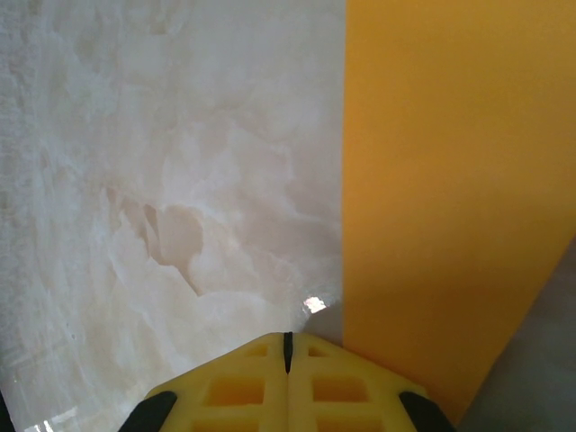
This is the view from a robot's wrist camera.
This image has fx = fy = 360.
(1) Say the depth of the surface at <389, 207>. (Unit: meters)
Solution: Roughly 0.074 meters from the viewpoint.
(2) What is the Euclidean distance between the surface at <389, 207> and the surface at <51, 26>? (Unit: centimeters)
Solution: Looks like 22.6 centimeters.
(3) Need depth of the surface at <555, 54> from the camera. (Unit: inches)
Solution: 2.1 inches or so.
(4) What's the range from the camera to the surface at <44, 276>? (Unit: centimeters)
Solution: It's 23.6 centimeters away.
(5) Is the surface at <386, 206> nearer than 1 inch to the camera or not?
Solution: No.
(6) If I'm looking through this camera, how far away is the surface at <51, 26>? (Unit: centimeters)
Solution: I'd estimate 19.9 centimeters.
